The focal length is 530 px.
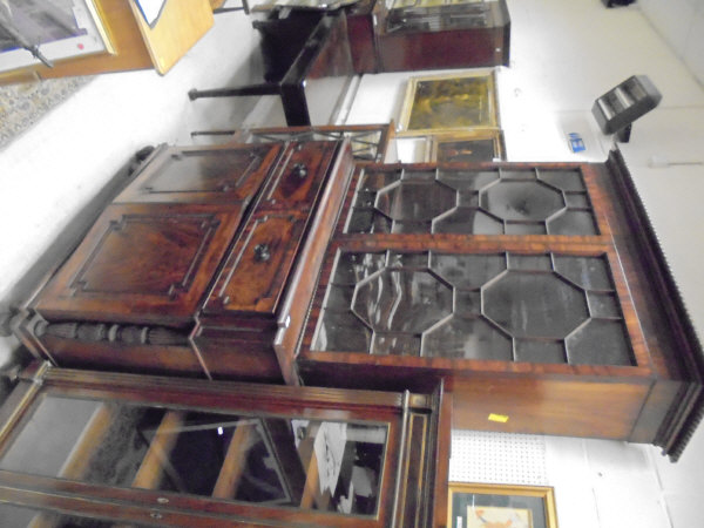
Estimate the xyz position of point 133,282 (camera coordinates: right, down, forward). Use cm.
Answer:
(-56, 5, 136)

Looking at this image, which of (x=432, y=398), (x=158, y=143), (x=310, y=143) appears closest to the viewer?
(x=432, y=398)

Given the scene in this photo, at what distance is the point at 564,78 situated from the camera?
3.18 metres

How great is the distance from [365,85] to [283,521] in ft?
9.54

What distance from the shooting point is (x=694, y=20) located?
9.86 feet

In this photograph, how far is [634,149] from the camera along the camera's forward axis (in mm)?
2555

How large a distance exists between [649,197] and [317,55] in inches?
65.0

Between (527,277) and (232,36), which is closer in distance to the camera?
(527,277)

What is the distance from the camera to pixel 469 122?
279 centimetres

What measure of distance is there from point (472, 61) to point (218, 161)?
7.32 feet

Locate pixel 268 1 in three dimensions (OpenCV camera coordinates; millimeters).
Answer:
(-502, -1569, 3195)

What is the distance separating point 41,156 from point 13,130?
11cm

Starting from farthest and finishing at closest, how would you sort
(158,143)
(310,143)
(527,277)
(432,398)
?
1. (158,143)
2. (310,143)
3. (527,277)
4. (432,398)

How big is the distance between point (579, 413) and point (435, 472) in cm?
48

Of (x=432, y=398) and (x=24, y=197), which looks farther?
(x=24, y=197)

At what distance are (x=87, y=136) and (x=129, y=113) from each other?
25 cm

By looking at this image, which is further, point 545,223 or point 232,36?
point 232,36

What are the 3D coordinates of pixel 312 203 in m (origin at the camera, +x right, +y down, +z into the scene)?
(-0.11, -0.17, 1.49)

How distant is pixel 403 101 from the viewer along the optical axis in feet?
10.3

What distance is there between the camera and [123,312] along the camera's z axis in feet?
4.24

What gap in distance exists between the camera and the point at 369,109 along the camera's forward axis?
3166 millimetres

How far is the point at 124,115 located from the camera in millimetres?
1887

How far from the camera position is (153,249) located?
144cm
